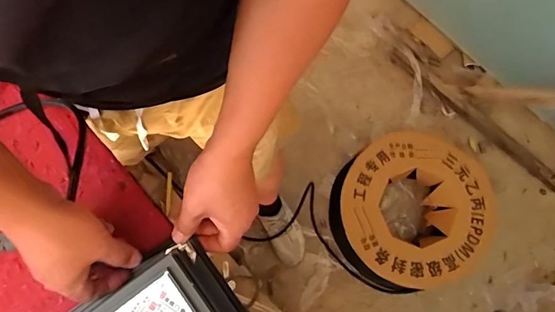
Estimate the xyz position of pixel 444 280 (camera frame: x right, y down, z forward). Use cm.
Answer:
(47.9, 35.9, 117.8)

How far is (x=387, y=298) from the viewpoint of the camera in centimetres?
130.7

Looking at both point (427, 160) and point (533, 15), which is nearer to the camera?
point (427, 160)

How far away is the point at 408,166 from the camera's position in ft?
4.027

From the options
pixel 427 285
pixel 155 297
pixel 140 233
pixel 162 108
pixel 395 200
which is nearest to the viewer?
pixel 155 297

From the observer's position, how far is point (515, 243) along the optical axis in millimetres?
1353

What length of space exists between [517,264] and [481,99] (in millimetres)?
552

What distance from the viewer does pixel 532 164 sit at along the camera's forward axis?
1.351m

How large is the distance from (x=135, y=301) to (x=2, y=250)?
196 millimetres

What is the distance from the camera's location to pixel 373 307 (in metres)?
1.296

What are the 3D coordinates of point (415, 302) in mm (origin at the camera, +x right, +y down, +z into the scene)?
(441, 469, 1316)

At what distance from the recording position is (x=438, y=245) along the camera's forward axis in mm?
1224

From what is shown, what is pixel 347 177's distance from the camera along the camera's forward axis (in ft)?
4.149

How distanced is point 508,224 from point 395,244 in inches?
17.81

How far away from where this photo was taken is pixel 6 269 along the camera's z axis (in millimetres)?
487

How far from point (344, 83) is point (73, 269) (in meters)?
1.210

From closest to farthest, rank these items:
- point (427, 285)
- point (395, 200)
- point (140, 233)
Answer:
point (140, 233) < point (427, 285) < point (395, 200)

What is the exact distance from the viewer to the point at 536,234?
1.361 meters

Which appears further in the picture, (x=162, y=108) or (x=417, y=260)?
(x=417, y=260)

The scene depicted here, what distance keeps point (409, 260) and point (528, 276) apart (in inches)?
17.75

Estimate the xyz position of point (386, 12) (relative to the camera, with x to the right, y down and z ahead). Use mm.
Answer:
(392, -518, 1480)

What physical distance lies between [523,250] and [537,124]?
414mm

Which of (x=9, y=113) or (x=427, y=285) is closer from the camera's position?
(x=9, y=113)
